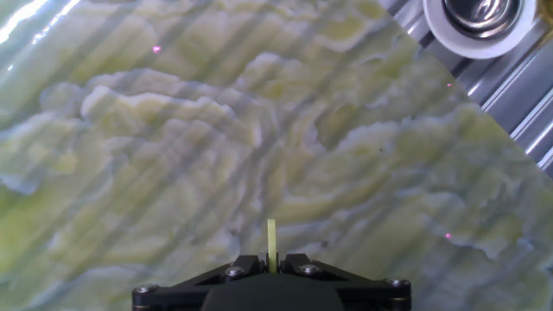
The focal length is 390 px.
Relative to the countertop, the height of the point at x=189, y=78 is 0.0 inches.
